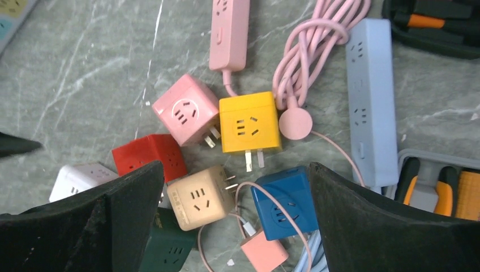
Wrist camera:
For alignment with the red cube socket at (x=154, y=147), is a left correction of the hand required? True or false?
True.
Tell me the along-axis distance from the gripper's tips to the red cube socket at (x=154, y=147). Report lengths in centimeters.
8.7 centimeters.
